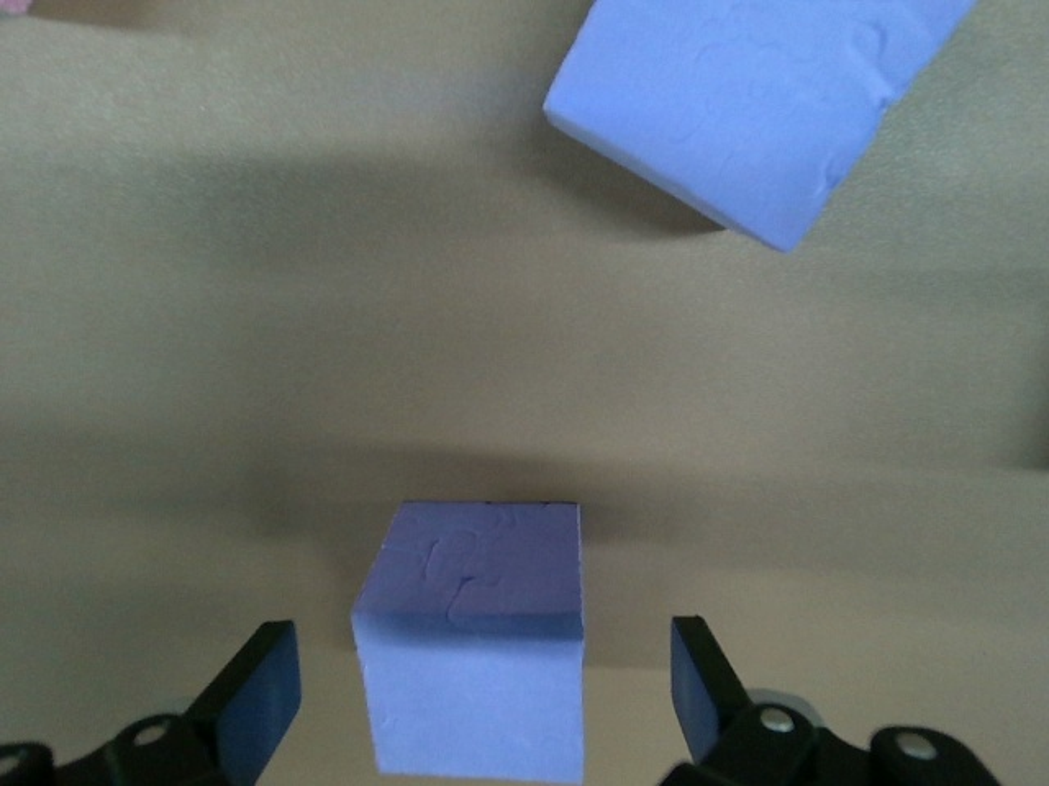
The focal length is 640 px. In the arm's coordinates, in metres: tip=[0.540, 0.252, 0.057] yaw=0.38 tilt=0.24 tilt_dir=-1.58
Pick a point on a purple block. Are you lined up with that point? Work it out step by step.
Purple block: at (467, 609)
Going straight down, the gripper lands at: (486, 626)
Error right in the picture ≈ -0.005 m
Error up in the picture ≈ 0.003 m
Picture right, in the arm's axes = (cos(yaw), sin(yaw)) = (cos(0.38), sin(0.38)) = (0.929, 0.371)
Picture up, in the arm's axes = (-sin(yaw), cos(yaw)) = (-0.371, 0.929)
Move = error right · picture right + error up · picture up = -0.005 · (0.929, 0.371) + 0.003 · (-0.371, 0.929) = (-0.006, 0.001) m
Target = tip + move = (0.540, 0.252) + (-0.006, 0.001) = (0.534, 0.253) m
Distance to move = √((-0.006)² + 0.001²) = 0.006 m
Lined up (within 0.02 m)? 0.006 < 0.02, so yes
